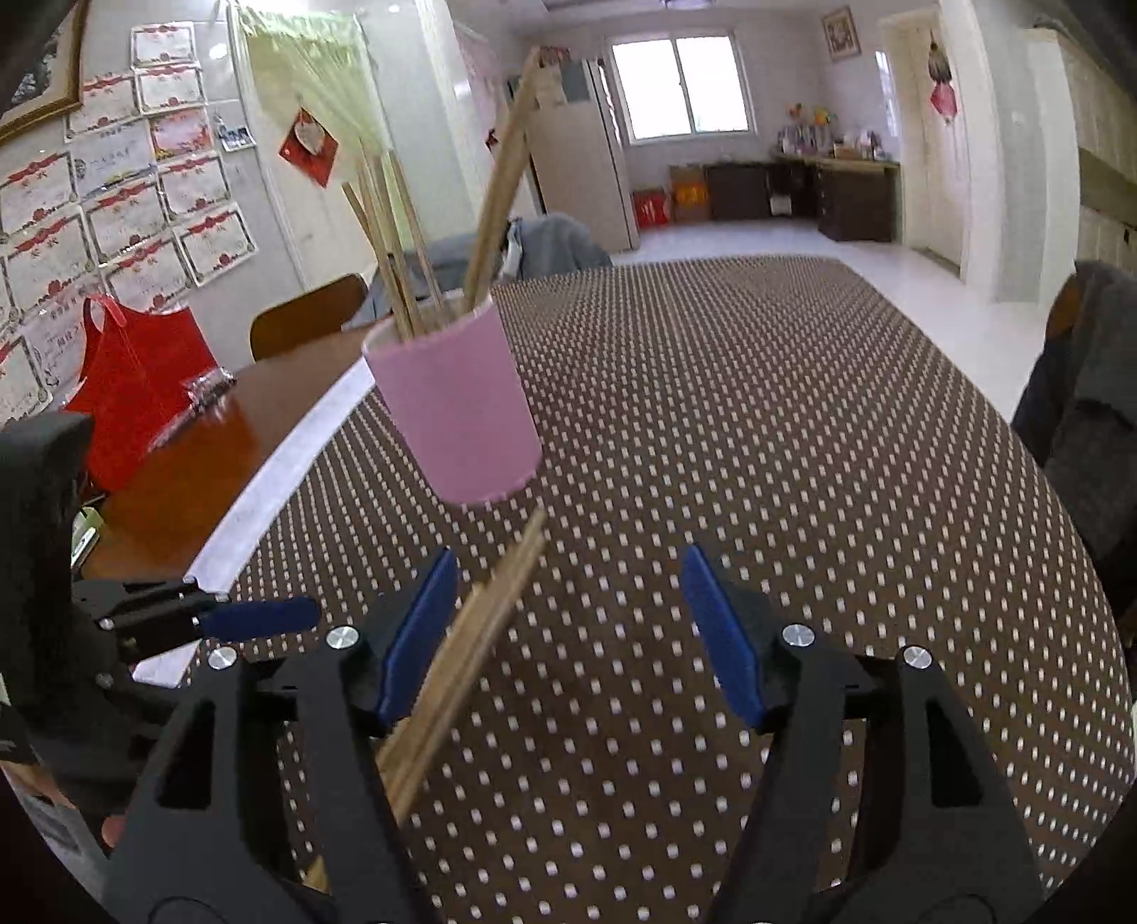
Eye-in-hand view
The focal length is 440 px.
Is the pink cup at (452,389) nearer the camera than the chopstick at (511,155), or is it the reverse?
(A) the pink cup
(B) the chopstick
B
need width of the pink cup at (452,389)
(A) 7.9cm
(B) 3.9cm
A
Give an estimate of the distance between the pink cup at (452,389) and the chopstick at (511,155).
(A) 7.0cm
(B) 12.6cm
B
